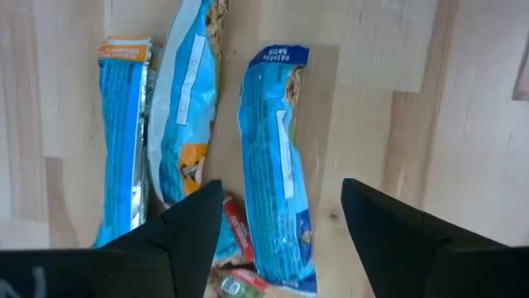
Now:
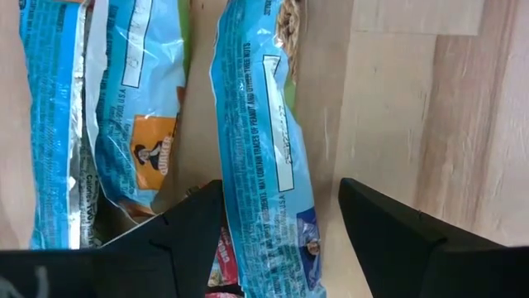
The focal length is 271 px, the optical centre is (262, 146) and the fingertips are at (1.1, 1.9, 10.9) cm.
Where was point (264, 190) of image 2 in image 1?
[275, 198]
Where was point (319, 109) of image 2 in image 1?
[312, 138]
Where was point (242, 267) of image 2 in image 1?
[257, 251]
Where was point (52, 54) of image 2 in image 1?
[123, 100]
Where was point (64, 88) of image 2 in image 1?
[131, 125]
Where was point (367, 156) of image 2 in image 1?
[345, 172]
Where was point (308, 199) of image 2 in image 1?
[304, 203]
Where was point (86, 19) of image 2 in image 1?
[149, 76]
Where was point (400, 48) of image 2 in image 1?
[369, 99]
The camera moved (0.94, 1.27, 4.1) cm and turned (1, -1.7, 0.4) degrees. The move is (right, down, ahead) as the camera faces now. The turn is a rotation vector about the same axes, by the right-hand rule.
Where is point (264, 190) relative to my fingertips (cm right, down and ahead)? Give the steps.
Same point in image 1: (275, 198)
Lens distortion: small
With the camera's turn undone = (275, 198) rotated by (-1, 1.7, -0.4) degrees = (284, 203)
Shift in x = 284 − 264 = 20 px
Pixels from centre = 284 − 262 = 22 px
Depth = (focal length × move right − pixels from centre × move ahead) / shift = (271 × 0.94 − 22 × 4.1) / 20 = (254.74 − 90.2) / 20 = 164.54 / 20 = 8.2 cm
Right of the camera = (x − centre x) × depth / focal length = (264 − 262) × 8.2 / 271 = 0.1 cm
Down from the camera = (y − centre y) × depth / focal length = (190 − 146) × 8.2 / 271 = 1.3 cm
Offset = (right, down, depth) − fingertips = (0.1, 1.3, 8.2) − (1.1, 1.9, 10.9) = (-1.0, -0.6, -2.7) cm
Would closing now pinch that exact spot? maybe
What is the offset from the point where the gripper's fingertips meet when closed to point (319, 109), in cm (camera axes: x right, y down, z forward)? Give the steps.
Same point in image 1: (312, 138)
Lens distortion: small
With the camera's turn undone = (312, 138) rotated by (-1, 1.7, -0.4) degrees = (320, 142)
Shift in y = 142 − 109 = 33 px
Pixels from centre = 142 − 146 = -4 px
Depth = (focal length × move down − pixels from centre × move ahead) / shift = (271 × 1.27 − (-4) × 4.1) / 33 = (344.17 − (-16.4)) / 33 = 360.57 / 33 = 10.9 cm
Right of the camera = (x − centre x) × depth / focal length = (319 − 262) × 10.9 / 271 = 2.3 cm
Down from the camera = (y − centre y) × depth / focal length = (109 − 146) × 10.9 / 271 = -1.5 cm
Offset = (right, down, depth) − fingertips = (2.3, -1.5, 10.9) − (1.1, 1.9, 10.9) = (1.2, -3.4, 0.0) cm
Would closing now pinch that exact spot? no
